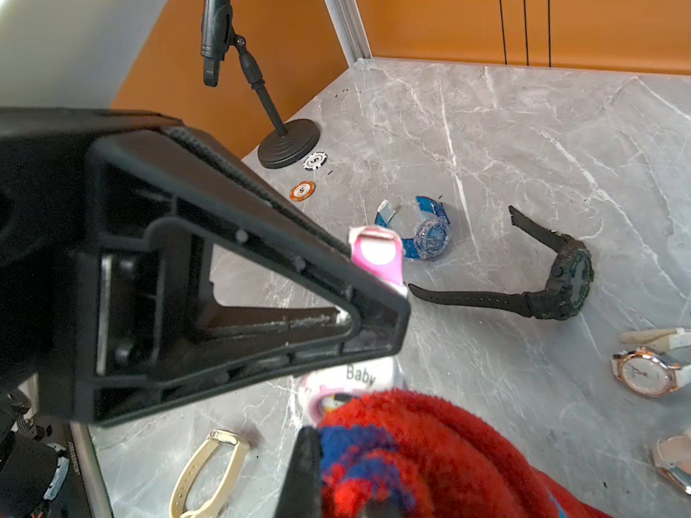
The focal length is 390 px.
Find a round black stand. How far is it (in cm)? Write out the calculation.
Pixel: (279, 150)
Opposite edges: (260, 162), (317, 125)
Apparent size = √((317 − 260)² + (162 − 125)²) = 68 px
Actual size ≈ 11.4 cm
Depth = focal length × actual size / apparent size = 390 × 11.4 / 68 = 65.4 cm
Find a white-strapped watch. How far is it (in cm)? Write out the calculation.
Pixel: (651, 375)
Opposite edges: (665, 330), (669, 391)
Apparent size = √((669 − 665)² + (391 − 330)²) = 61 px
Actual size ≈ 4.2 cm
Depth = focal length × actual size / apparent size = 390 × 4.2 / 61 = 26.9 cm
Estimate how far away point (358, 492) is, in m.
0.069
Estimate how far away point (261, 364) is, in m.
0.103
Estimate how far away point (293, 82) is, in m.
0.784
